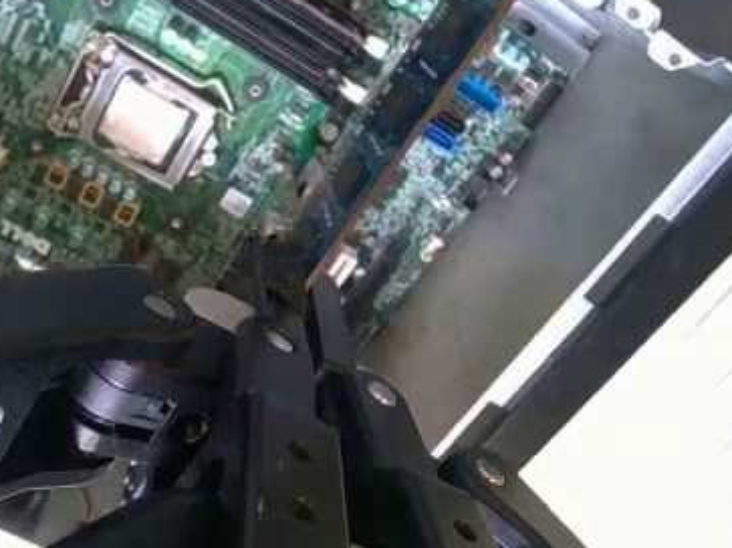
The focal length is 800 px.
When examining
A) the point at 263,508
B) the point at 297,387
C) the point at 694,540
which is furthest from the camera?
the point at 694,540

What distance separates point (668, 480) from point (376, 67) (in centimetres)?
33.1

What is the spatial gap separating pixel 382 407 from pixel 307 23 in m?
0.26

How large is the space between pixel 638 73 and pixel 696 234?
0.382 ft

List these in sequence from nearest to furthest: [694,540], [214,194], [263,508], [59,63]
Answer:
[263,508]
[59,63]
[214,194]
[694,540]

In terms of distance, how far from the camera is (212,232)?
0.39 m

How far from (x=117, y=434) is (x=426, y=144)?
29.9cm

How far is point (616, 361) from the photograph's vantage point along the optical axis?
0.851 feet

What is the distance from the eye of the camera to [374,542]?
0.10 meters

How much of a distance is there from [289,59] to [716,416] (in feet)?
1.09

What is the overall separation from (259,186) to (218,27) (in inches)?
3.00

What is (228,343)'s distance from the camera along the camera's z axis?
0.394 feet

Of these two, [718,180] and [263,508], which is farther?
[718,180]

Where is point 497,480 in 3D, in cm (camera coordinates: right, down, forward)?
(1.8, 2.9, 11.5)

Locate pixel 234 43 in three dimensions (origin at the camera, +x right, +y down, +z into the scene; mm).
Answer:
(-59, -102, 354)

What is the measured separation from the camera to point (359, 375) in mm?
129

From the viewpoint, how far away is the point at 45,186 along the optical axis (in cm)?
37.2

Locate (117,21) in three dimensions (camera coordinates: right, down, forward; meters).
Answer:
(-0.109, -0.111, 0.345)

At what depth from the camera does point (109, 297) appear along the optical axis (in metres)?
0.10

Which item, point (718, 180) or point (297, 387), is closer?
point (297, 387)

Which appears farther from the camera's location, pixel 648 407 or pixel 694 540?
pixel 694 540

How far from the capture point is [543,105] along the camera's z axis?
1.247 ft

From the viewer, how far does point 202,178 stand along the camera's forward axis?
0.38m
